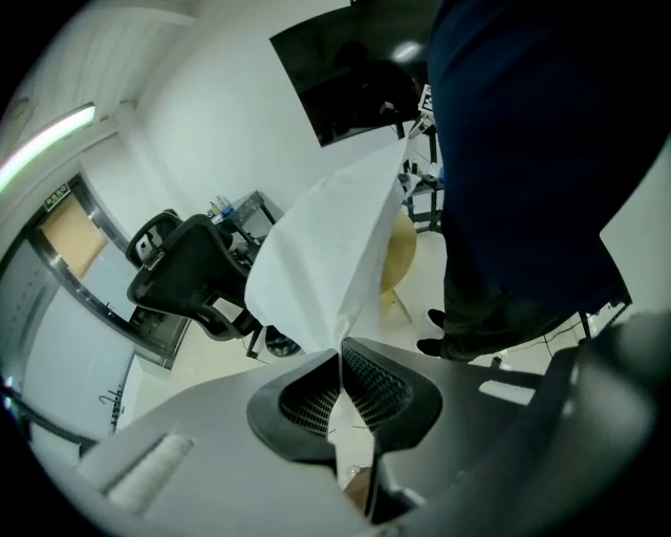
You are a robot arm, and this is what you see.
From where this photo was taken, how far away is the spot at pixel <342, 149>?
about 111.8 cm

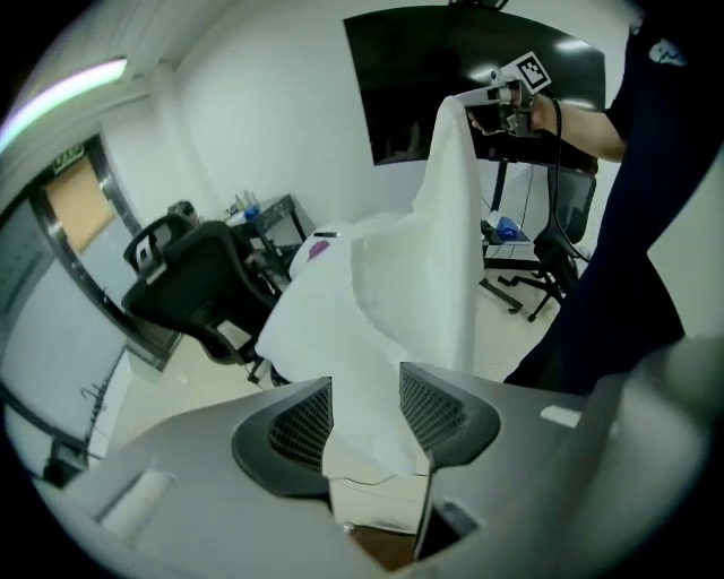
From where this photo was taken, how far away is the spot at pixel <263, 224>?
about 112.4 cm

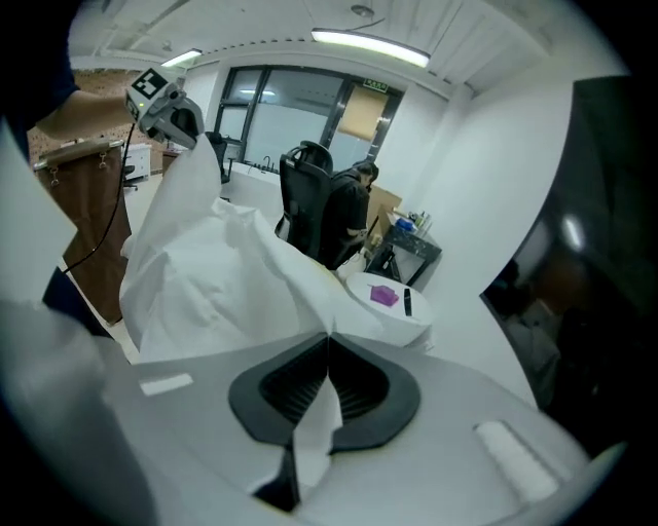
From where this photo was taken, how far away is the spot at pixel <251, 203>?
about 225.6 cm

